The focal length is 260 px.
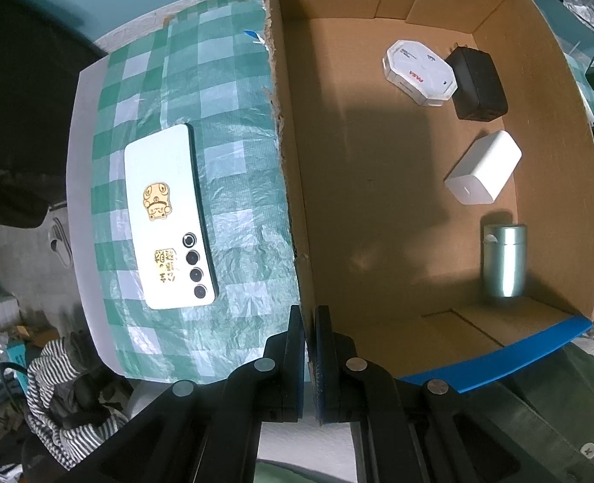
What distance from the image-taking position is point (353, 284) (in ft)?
0.684

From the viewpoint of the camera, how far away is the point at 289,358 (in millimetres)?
84

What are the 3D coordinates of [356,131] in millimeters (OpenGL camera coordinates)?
(48, 90, -199)

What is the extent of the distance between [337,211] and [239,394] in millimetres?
163

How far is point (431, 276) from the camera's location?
205 mm

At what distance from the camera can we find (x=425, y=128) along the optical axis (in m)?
0.195

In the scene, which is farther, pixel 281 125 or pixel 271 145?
pixel 271 145

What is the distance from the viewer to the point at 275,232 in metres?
0.210

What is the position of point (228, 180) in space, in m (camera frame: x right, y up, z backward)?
(-0.056, 0.051, -0.208)

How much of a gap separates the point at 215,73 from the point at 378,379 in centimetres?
25.6

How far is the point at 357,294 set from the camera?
209 millimetres

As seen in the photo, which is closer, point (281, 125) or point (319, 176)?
point (281, 125)

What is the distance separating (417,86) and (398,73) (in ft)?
0.063

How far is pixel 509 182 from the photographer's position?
194 millimetres

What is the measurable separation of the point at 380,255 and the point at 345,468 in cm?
64.1

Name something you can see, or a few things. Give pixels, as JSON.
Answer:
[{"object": "cardboard box", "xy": [295, 195]}]

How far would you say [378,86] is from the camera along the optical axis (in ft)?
0.637

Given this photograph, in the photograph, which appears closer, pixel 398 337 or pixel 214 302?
pixel 398 337
